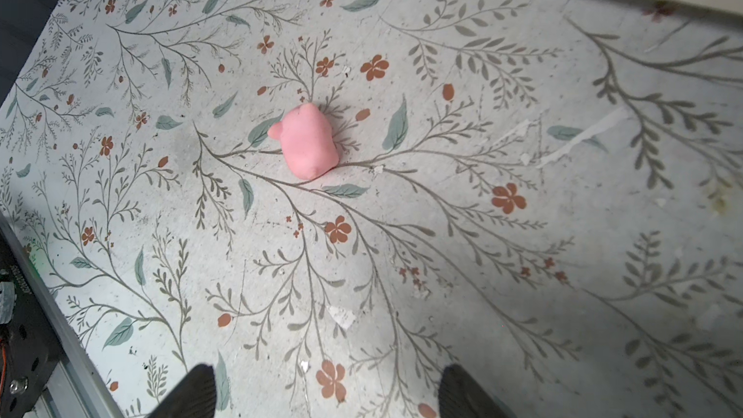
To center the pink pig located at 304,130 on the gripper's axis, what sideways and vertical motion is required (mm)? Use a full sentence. In the gripper's frame, pointing the fingers straight at the pink pig located at 304,130 calls for a shift of 11 mm left and 35 mm up.
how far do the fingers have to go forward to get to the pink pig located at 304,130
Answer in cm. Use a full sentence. Ignoring sideways offset, the pink pig located at 304,130 is ahead of the fingertips along the approach axis by 11.7 cm.
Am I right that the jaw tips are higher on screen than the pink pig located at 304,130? No.
